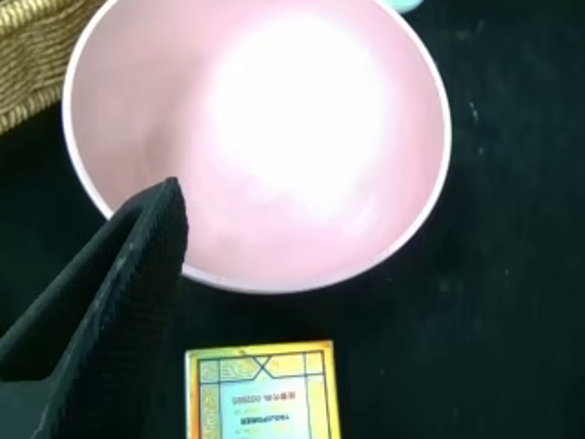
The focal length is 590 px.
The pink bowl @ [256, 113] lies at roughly 29.3 centimetres from the camera.
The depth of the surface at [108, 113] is 24.5 centimetres.
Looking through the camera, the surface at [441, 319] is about 28.0 centimetres away.
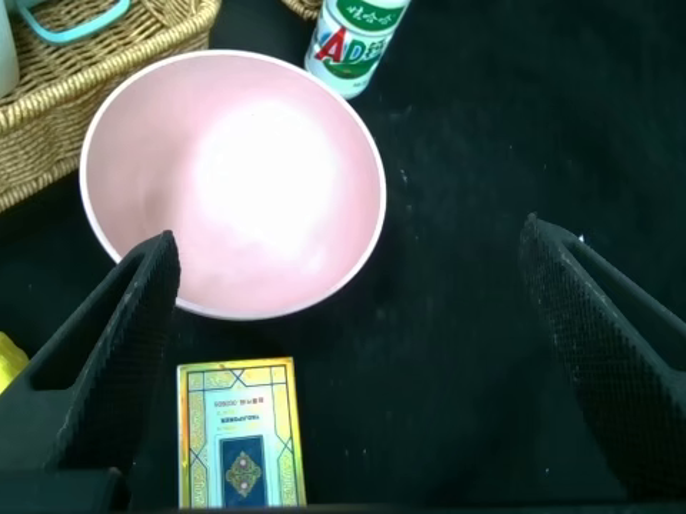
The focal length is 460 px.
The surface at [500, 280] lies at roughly 33.1 centimetres from the camera.
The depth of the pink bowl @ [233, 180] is 28.5 centimetres.
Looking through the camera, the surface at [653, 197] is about 41.0 centimetres away.
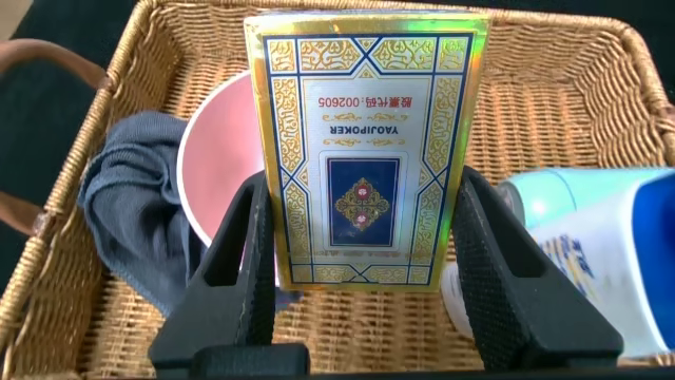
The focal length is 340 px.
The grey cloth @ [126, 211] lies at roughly 20.5 centimetres from the camera.
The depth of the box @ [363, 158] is 9.3 centimetres.
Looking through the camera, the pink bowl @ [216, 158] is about 22.2 centimetres away.
